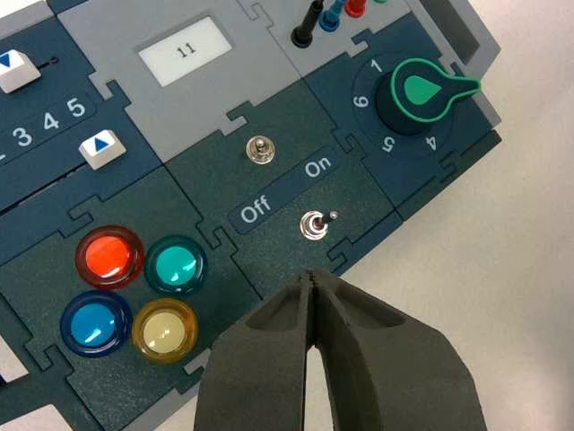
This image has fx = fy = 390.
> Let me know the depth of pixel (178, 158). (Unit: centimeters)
21.8 cm.
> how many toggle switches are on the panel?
There are two toggle switches.
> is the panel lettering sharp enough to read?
yes, clear and legible
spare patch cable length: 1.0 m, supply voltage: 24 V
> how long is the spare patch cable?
The spare patch cable is 1.0 m long.
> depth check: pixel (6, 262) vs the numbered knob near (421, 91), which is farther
The numbered knob near (421, 91).
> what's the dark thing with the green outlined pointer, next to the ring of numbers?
a rotary selector knob
